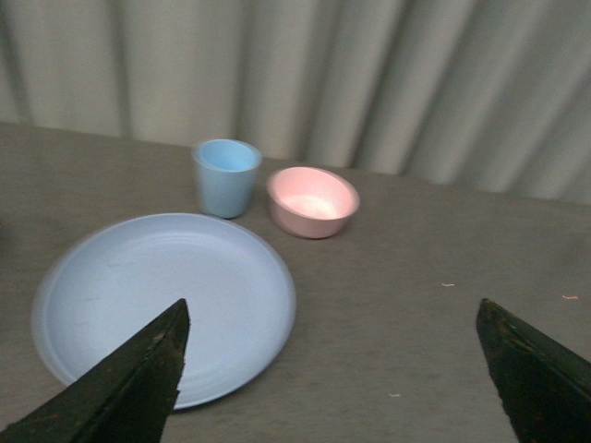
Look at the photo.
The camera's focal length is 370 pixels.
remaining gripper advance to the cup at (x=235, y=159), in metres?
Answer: Estimated 0.40 m.
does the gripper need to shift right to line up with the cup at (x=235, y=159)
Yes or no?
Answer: No
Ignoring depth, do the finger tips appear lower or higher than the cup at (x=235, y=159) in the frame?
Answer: The finger tips are lower in the frame.
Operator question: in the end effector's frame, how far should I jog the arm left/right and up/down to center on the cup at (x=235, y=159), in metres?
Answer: Move 0.09 m left and 0.10 m down.
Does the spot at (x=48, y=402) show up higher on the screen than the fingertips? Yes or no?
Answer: No.
